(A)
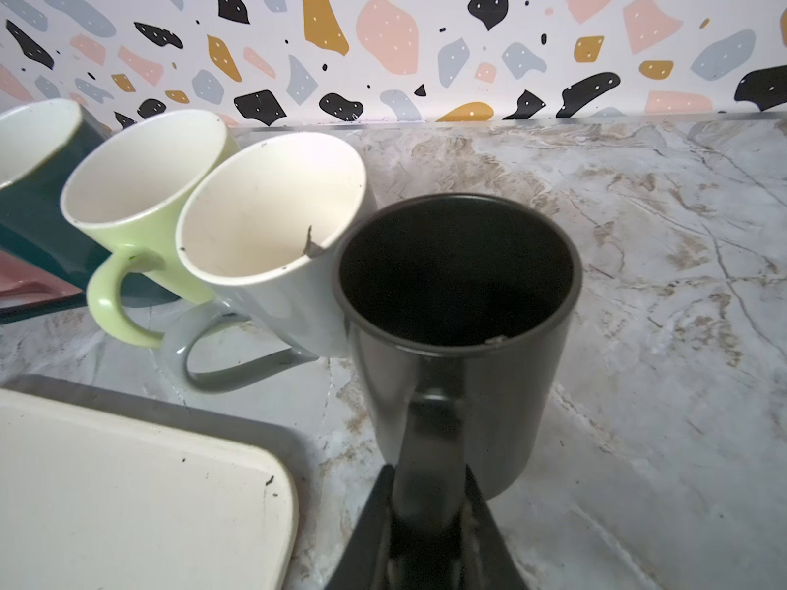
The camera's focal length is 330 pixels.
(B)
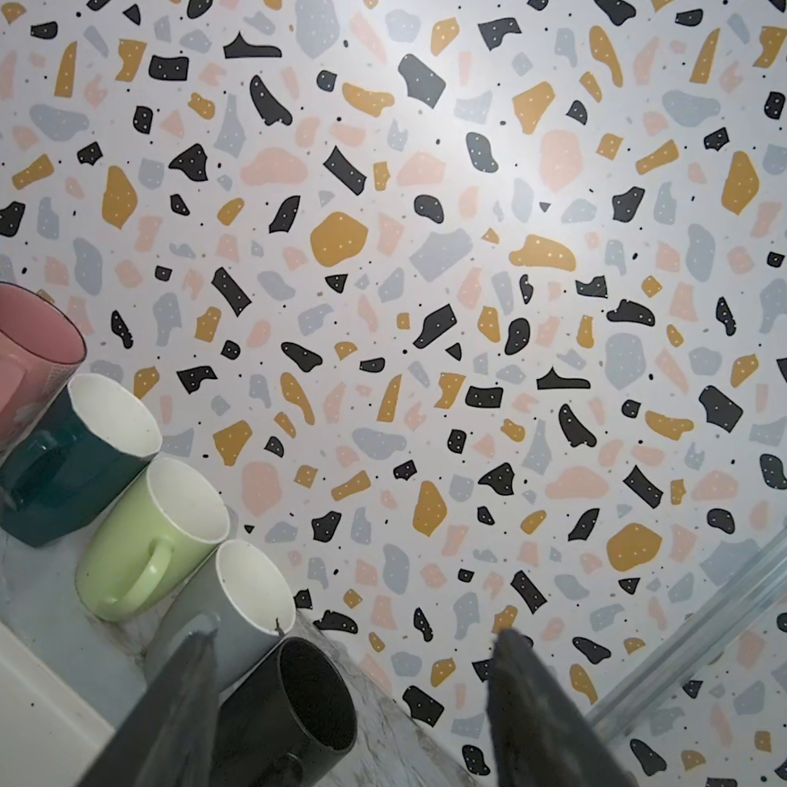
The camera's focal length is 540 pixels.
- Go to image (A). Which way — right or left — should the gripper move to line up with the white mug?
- Left.
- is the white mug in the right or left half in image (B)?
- Left.
